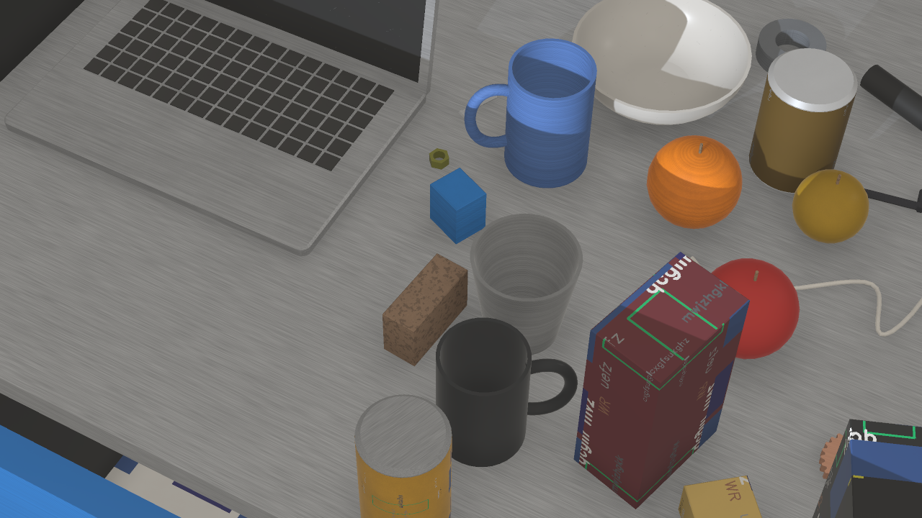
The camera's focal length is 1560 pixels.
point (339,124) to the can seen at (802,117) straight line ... 0.4 m.
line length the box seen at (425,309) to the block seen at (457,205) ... 0.1 m.
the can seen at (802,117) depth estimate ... 1.3 m.
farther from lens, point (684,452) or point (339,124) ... Point (339,124).
